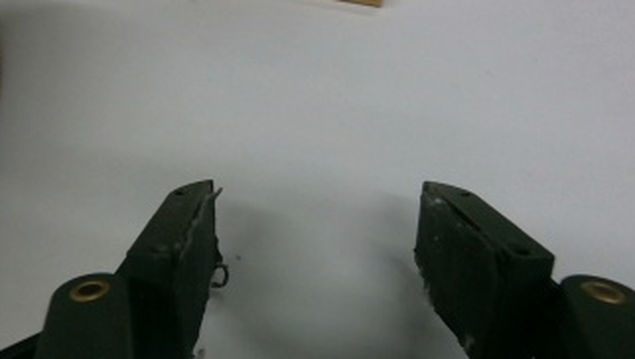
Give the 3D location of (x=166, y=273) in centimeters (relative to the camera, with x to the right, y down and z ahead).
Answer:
(-2.3, 1.4, 6.4)

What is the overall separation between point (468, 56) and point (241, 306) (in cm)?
11.2

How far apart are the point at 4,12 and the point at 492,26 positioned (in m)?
0.181

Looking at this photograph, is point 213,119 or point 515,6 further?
point 515,6

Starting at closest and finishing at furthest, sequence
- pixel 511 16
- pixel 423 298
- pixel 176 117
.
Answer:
pixel 423 298 < pixel 176 117 < pixel 511 16

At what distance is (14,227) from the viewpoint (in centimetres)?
11.1

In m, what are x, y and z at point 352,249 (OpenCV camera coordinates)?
(0.009, 0.019, 0.114)

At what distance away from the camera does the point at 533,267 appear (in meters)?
0.067

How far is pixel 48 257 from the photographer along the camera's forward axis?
0.107 m

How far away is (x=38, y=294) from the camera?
10.3 centimetres

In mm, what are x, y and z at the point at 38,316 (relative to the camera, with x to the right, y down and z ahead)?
(-69, 34, 100)

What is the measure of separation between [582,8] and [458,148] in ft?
0.278

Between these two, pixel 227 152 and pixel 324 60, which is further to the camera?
pixel 324 60

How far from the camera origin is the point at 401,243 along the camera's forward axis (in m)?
0.116

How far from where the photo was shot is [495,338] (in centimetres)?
7.1

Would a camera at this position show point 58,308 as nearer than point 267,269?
Yes

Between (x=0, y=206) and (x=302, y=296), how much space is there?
0.089 meters

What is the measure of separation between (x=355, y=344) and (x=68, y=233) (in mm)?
81

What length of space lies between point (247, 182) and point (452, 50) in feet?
0.283

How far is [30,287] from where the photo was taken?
103 millimetres

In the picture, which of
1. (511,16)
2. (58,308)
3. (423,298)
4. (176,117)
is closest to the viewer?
(58,308)

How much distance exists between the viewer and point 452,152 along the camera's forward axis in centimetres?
13.2

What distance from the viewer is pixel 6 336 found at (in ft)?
0.318
